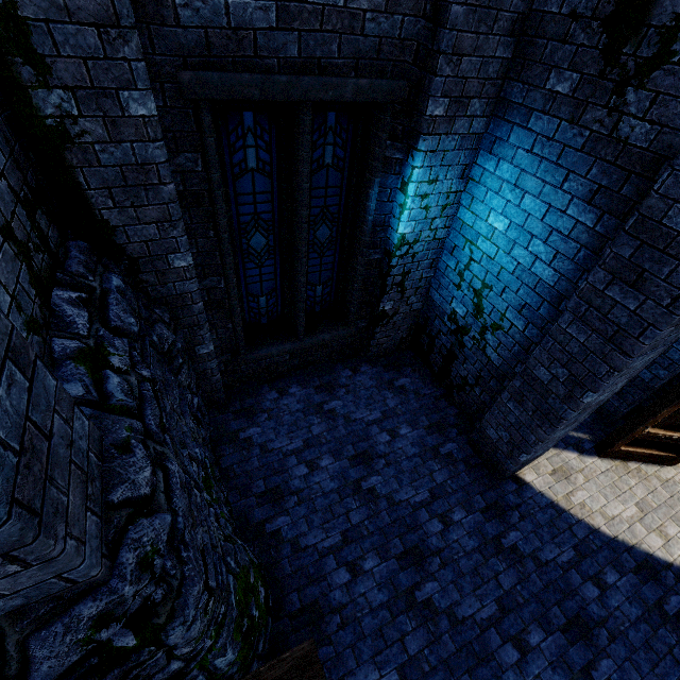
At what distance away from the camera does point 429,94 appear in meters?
3.81

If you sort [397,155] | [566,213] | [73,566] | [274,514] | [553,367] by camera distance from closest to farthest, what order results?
1. [73,566]
2. [566,213]
3. [553,367]
4. [397,155]
5. [274,514]

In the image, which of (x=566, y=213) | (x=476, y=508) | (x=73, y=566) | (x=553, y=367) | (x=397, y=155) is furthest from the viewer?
(x=476, y=508)

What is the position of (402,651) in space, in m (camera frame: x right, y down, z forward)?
(0.72, 3.61, 3.93)

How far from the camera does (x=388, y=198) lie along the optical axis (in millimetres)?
4805

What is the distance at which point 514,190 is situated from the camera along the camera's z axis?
433 centimetres

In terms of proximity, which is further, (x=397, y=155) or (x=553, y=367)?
(x=397, y=155)

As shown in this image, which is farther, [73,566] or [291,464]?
[291,464]

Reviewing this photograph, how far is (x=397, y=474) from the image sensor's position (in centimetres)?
539

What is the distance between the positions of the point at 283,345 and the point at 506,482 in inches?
169

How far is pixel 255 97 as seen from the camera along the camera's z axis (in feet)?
10.6

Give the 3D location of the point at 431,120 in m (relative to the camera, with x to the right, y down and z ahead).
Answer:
(1.07, -2.56, 3.97)

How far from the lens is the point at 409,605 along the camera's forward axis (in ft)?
13.9

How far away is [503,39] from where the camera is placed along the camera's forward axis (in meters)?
3.68

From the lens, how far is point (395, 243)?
512 centimetres

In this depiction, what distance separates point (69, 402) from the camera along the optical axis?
5.71 feet

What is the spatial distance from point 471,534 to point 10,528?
527 centimetres

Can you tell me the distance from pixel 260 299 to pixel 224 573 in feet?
12.3

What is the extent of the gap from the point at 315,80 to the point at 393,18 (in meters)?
1.01

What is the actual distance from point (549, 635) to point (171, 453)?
16.4ft

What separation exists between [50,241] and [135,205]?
78 cm

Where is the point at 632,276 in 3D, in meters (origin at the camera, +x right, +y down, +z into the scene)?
(2.72, -0.59, 3.16)

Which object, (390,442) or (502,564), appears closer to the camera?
(502,564)
